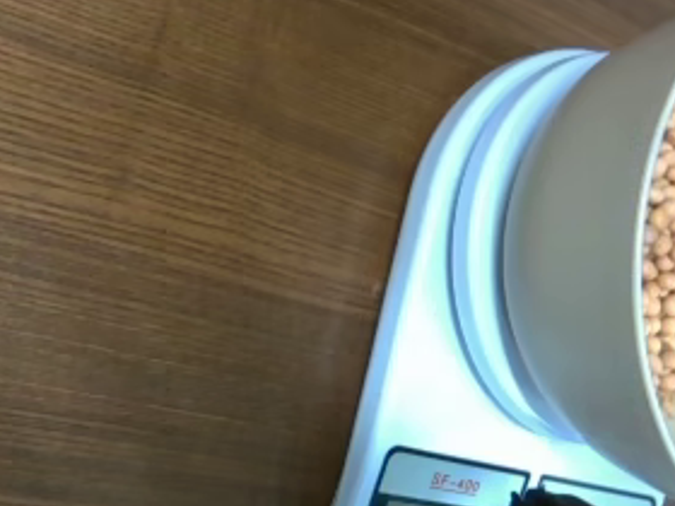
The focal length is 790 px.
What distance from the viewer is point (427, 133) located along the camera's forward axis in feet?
0.997

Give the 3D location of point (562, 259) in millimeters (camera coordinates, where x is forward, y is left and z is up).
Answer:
(228, -59, -2)

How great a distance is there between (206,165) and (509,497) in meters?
0.164

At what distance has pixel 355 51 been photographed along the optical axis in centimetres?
28.5

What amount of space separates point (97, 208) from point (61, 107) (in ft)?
0.107

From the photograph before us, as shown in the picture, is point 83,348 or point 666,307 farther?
point 666,307

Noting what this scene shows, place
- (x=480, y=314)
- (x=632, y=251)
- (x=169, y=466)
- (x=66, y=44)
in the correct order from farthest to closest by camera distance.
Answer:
(x=480, y=314)
(x=169, y=466)
(x=66, y=44)
(x=632, y=251)

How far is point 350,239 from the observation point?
0.285 metres

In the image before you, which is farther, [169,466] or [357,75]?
[357,75]

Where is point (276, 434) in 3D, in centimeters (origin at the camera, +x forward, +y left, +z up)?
(27.0, 2.2, -6.2)

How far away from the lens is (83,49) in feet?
0.748

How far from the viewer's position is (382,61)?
0.957ft

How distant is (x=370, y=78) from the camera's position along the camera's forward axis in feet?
0.946

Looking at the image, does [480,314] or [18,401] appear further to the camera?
[480,314]

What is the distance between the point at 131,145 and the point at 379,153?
0.311 feet

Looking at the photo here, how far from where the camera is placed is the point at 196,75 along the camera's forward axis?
250mm

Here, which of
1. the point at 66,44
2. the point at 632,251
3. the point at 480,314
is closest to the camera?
the point at 632,251

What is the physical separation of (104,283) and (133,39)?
3.02 inches

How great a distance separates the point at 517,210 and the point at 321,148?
0.067 metres

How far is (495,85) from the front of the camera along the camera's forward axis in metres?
0.287

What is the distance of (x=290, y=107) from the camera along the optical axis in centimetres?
27.0

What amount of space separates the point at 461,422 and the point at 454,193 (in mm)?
79

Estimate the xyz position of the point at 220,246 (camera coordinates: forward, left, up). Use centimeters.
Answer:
(25.6, 3.9, 0.2)
